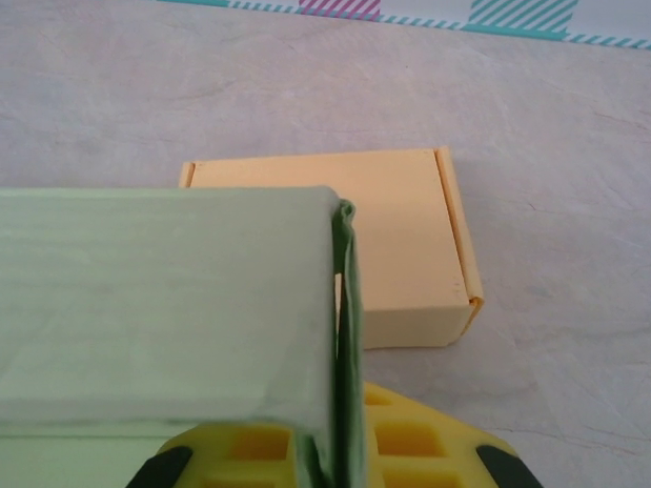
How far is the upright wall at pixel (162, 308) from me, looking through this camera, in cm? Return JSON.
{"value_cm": 6.3}
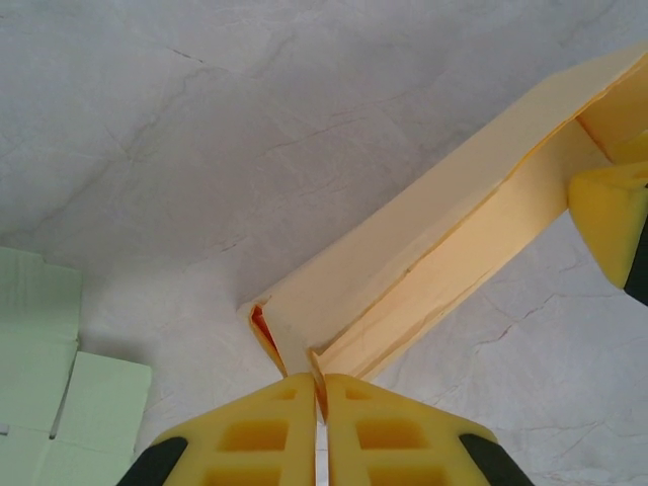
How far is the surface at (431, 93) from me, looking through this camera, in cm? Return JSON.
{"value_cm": 26.0}
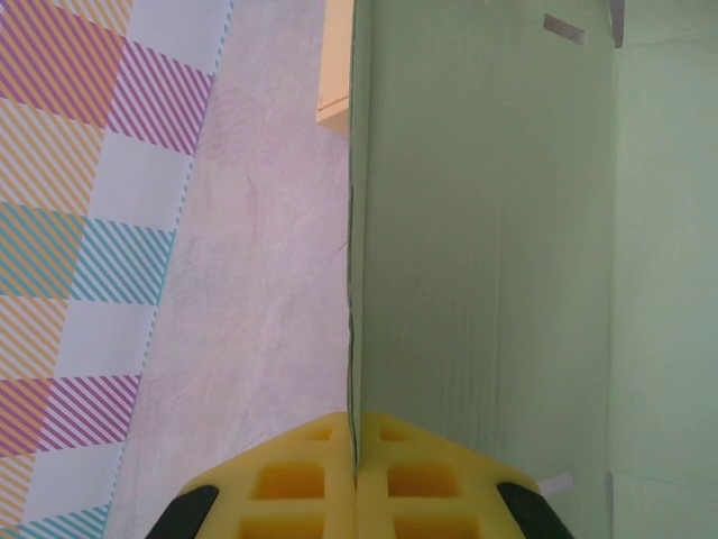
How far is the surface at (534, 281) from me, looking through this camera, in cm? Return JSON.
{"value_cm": 14.0}
